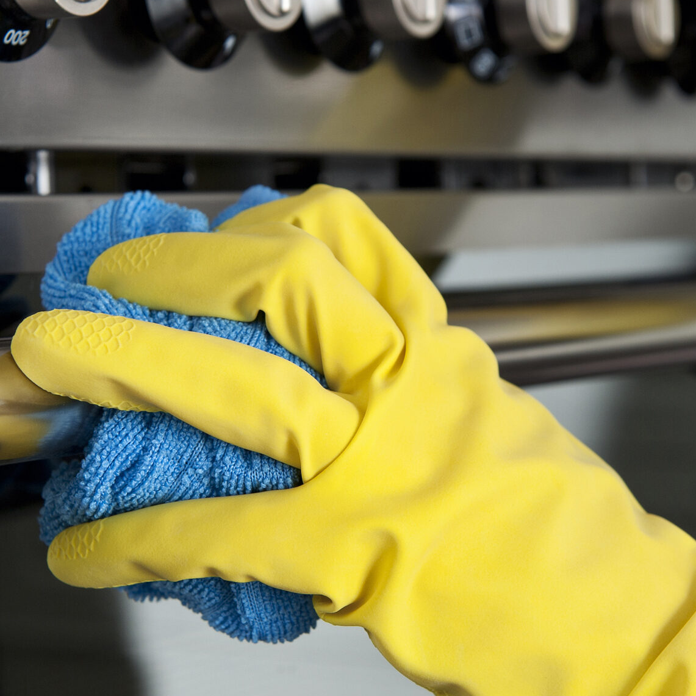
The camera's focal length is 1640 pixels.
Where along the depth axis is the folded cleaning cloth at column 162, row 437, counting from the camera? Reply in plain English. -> From the lens, the folded cleaning cloth at column 162, row 437 is about 41.7 centimeters away.
